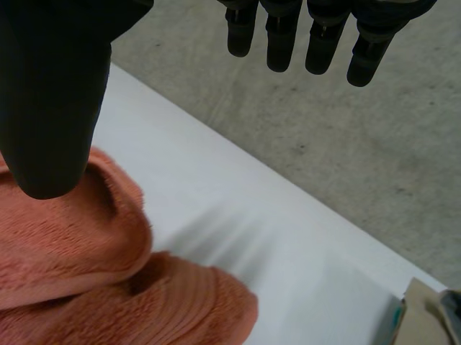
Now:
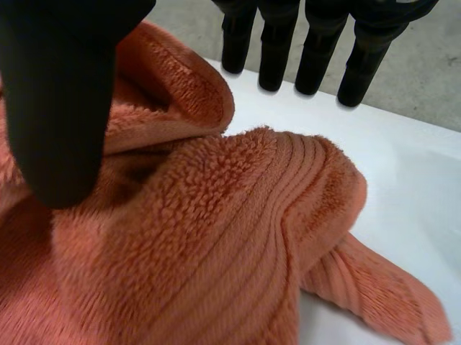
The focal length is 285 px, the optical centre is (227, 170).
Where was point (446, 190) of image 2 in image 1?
[351, 317]
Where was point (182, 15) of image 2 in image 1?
[189, 78]
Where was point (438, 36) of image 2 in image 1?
[392, 167]
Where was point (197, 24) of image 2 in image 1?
[199, 89]
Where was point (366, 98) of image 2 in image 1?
[326, 198]
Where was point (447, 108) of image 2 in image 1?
[390, 228]
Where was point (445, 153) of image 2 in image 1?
[370, 275]
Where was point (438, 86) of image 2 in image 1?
[385, 208]
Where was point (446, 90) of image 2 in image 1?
[391, 213]
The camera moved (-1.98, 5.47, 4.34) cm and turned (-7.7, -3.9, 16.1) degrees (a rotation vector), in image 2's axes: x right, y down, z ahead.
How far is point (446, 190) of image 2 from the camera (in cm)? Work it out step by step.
Match in image 1: (351, 317)
Lens distortion: small
With the camera's turn undone = (351, 317) rotated by (7.7, 3.9, -16.1) degrees = (398, 235)
Shift in x = 398 − 446 = -48 px
Pixels from centre = 398 − 227 = 171 px
Depth = (focal length × move right − pixels from centre × move ahead) / shift = (285 × (-1.98) − 171 × 4.34) / (-48) = (-564.3 − 742.14) / (-48) = -1306.44 / (-48) = 27.2 cm
